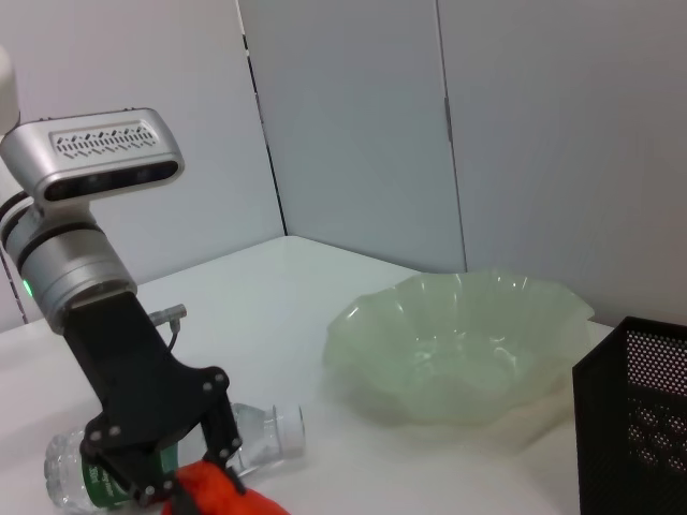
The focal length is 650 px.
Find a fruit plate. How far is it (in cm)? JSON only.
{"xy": [462, 343], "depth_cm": 60.3}
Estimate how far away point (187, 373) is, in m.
0.379
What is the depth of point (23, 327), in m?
0.848
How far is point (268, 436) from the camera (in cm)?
47.0
